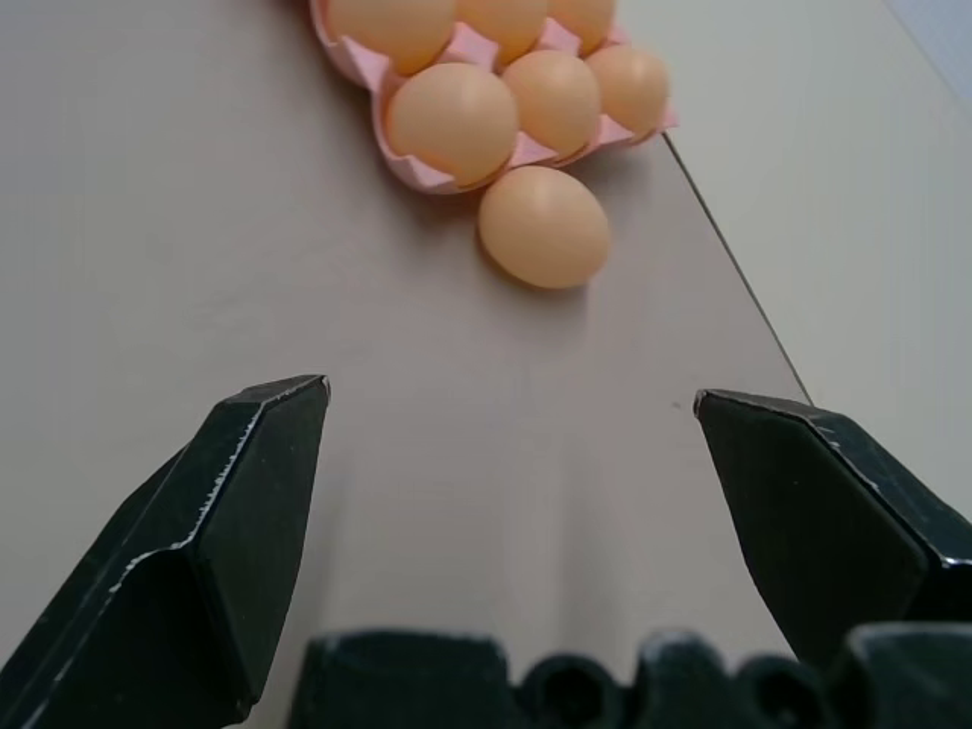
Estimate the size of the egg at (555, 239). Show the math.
Actual span: about 4.4 cm
Edges: (498, 182), (591, 275)
Apparent span = sqrt((591 - 498)^2 + (275 - 182)^2) = 132 px
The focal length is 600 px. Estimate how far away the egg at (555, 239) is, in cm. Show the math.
Depth = focal length * actual span / apparent span = 600 * 4.4 / 132 = 20.0 cm
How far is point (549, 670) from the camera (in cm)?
5.7
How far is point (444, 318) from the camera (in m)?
0.197
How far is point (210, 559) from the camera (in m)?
0.059
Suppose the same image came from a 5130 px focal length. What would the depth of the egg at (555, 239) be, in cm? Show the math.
Depth = focal length * actual span / apparent span = 5130 * 4.4 / 132 = 171.0 cm
